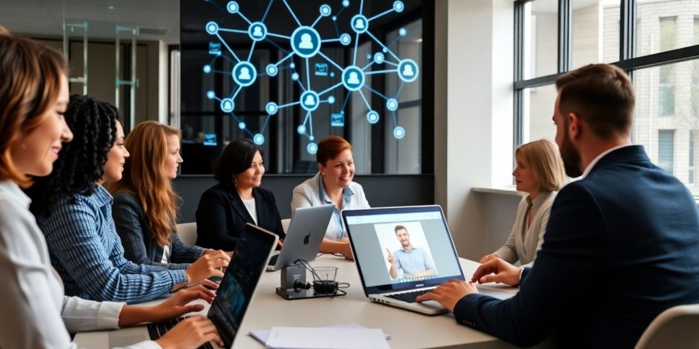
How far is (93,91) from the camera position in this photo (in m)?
5.00

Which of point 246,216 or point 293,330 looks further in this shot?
point 246,216

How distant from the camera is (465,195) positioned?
5.45 m

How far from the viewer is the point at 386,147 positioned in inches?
214

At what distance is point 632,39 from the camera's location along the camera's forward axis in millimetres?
4242

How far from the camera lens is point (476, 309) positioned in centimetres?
173

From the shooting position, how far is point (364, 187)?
17.5ft

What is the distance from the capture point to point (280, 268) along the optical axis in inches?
88.7

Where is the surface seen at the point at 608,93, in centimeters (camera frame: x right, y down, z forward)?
(70, -22, 168)

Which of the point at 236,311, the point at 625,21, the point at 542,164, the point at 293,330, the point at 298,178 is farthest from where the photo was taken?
the point at 298,178

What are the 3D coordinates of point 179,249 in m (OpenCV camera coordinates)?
(-0.79, 0.35, 2.91)

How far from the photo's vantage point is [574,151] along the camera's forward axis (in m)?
1.76

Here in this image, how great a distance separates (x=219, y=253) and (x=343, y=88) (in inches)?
127

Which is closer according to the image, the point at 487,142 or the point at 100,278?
the point at 100,278

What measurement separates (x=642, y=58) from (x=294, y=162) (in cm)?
267

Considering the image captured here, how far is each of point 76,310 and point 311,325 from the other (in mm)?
637

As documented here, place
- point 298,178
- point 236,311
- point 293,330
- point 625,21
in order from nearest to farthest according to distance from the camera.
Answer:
point 236,311 < point 293,330 < point 625,21 < point 298,178

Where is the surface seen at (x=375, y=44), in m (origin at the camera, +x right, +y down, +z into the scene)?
(0.23, -1.12, 5.35)

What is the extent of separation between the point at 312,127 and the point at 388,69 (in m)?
0.85

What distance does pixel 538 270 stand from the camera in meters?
1.57

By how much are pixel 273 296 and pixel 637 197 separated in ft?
3.95

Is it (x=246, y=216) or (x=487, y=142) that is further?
(x=487, y=142)

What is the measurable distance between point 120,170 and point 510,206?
3.59 m
